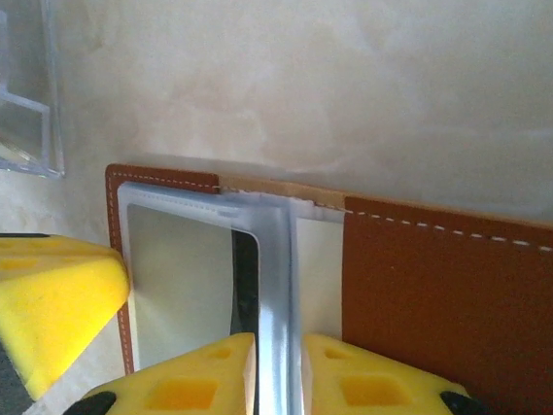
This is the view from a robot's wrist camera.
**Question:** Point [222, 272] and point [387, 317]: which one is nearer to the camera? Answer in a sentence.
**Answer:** Between point [222, 272] and point [387, 317], the lens is nearest to point [387, 317].

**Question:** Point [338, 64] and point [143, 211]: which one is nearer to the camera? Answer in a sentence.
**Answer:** Between point [338, 64] and point [143, 211], the lens is nearest to point [338, 64].

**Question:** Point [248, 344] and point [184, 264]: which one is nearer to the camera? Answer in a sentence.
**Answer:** Between point [248, 344] and point [184, 264], the lens is nearest to point [248, 344].

